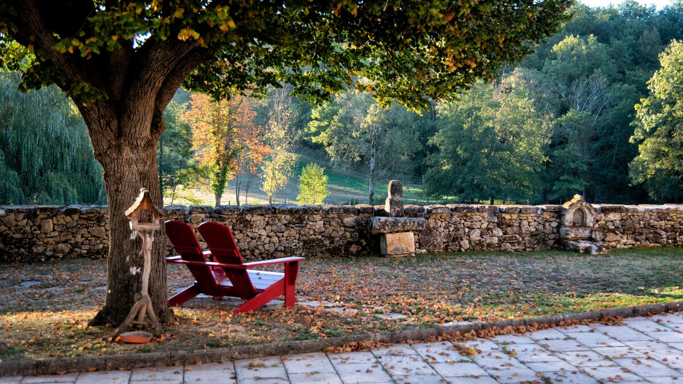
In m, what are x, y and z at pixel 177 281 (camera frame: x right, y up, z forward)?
(-2.56, -1.40, 8.85)

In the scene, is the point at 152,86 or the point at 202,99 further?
the point at 202,99

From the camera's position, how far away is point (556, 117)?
4859cm

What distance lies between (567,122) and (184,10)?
4463cm

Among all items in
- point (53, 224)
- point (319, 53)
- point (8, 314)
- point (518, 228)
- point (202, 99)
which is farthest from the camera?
point (202, 99)

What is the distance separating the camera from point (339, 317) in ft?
20.5

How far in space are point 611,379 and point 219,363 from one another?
10.3ft

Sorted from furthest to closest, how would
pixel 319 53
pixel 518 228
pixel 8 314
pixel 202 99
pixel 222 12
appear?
pixel 202 99 → pixel 518 228 → pixel 319 53 → pixel 8 314 → pixel 222 12

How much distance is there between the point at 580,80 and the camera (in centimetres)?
4906

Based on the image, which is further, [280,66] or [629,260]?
[629,260]

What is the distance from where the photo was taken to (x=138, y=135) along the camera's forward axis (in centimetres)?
554

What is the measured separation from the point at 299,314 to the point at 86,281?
4.11 meters

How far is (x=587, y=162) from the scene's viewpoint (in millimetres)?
44781

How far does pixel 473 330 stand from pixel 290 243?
6.13 metres

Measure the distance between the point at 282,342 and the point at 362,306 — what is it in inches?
80.1

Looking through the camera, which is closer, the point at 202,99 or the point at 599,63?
the point at 202,99

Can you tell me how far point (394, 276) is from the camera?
9.55 meters

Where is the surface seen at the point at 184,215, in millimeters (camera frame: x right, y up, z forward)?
(-3050, -452, 10977)

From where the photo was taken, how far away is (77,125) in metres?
18.8

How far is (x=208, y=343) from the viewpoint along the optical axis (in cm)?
501

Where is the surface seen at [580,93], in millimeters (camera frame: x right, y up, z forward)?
(20452, 8463, 48406)

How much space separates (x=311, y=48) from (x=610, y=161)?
41548mm

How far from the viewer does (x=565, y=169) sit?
143 ft
